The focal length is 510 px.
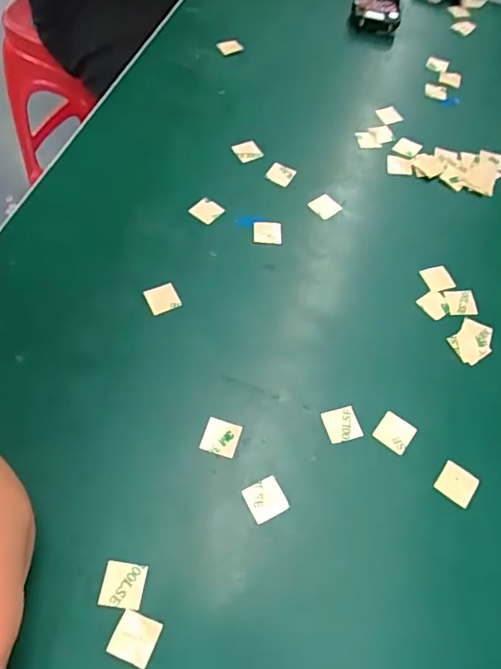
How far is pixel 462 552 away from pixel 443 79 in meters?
0.331

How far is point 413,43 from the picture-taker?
1.305 feet

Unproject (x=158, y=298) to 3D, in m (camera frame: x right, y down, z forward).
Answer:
(-0.047, -0.018, 0.260)

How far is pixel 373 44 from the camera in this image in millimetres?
398

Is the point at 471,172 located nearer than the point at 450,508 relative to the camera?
No

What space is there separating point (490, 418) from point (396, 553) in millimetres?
81

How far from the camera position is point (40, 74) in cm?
86.7

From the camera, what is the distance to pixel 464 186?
1.058ft

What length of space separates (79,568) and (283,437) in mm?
97

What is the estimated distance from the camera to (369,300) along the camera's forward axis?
0.273 metres

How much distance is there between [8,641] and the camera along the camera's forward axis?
14.7 centimetres

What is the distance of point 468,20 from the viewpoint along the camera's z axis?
429mm

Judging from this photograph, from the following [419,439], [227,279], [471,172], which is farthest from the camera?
[471,172]

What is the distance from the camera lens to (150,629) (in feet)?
0.612

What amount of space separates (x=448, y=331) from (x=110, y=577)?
0.197 m

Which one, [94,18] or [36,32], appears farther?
[36,32]

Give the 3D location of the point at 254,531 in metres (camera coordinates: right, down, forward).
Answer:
(0.002, 0.080, 0.208)

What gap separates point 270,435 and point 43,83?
88.8 centimetres

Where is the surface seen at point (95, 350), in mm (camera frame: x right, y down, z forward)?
(-74, 8, 245)

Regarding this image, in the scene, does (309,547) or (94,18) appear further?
(94,18)

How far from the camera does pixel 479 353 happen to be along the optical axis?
260 mm

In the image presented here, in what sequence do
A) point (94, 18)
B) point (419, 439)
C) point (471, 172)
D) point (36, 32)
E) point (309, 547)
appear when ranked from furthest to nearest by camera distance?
point (36, 32)
point (94, 18)
point (471, 172)
point (419, 439)
point (309, 547)

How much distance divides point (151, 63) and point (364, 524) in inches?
13.10
